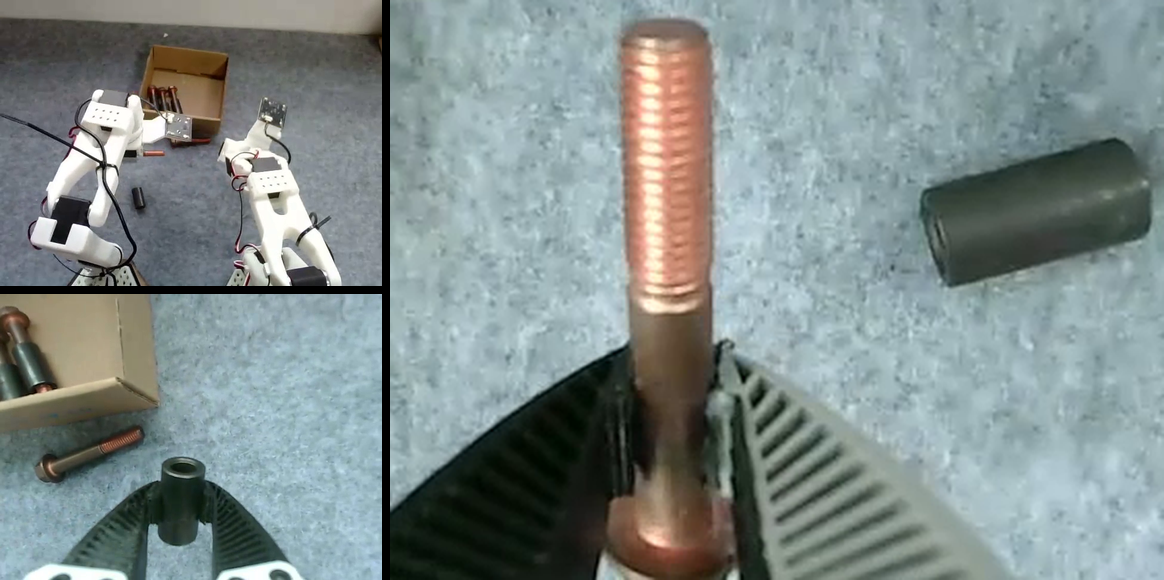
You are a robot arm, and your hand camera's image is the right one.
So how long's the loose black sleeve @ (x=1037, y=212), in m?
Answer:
Roughly 0.036 m.
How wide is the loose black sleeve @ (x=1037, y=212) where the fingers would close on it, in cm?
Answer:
Roughly 1.7 cm.
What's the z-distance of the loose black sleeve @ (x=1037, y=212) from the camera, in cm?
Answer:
Roughly 15.4 cm.
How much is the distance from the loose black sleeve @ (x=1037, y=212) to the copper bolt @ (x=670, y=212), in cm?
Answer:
Roughly 7.5 cm.
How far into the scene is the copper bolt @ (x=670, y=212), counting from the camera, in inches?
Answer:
Roughly 4.2 in.
